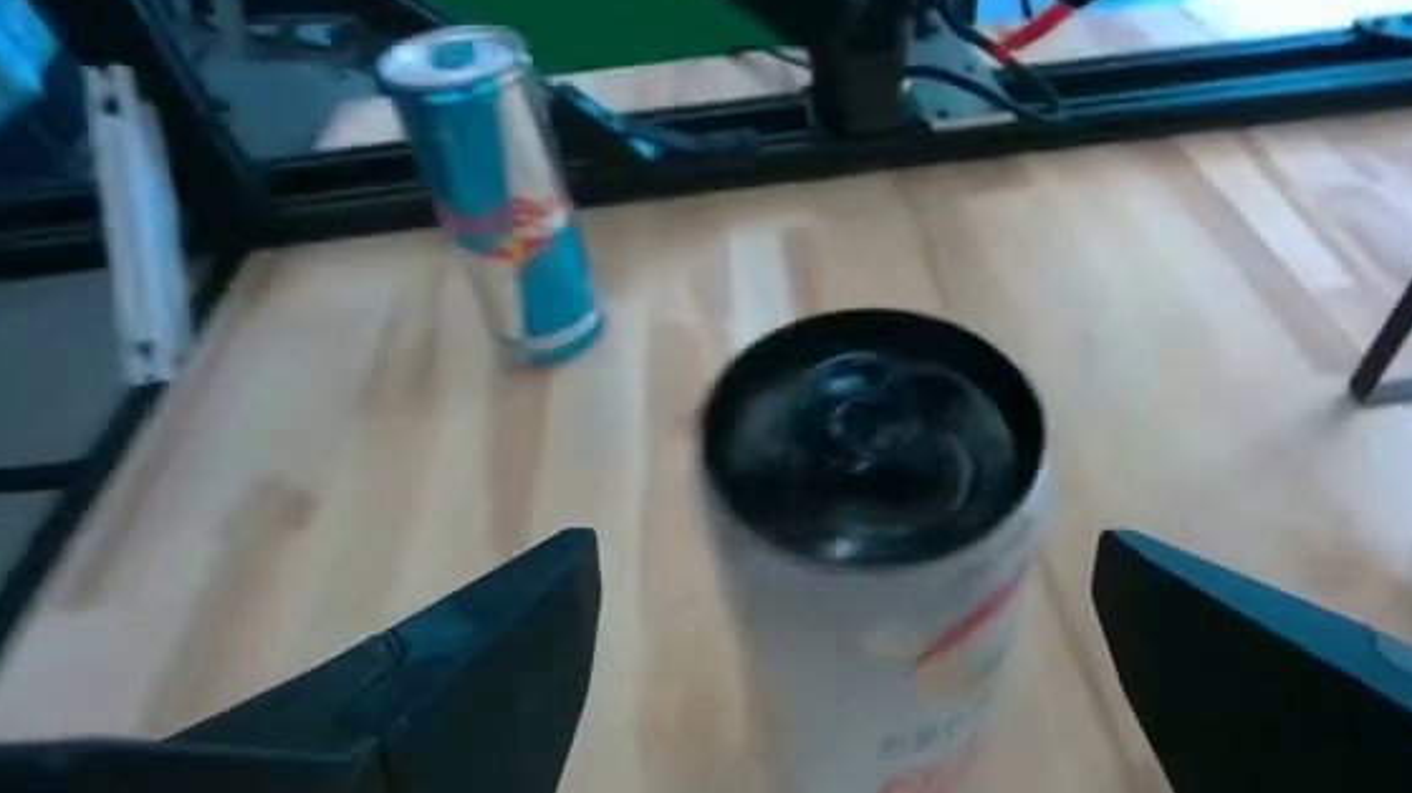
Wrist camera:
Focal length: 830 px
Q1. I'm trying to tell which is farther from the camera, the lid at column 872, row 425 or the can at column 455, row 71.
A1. the can

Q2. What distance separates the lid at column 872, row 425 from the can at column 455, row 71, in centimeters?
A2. 24.7 centimeters

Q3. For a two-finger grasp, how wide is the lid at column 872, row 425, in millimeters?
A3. 52 millimeters

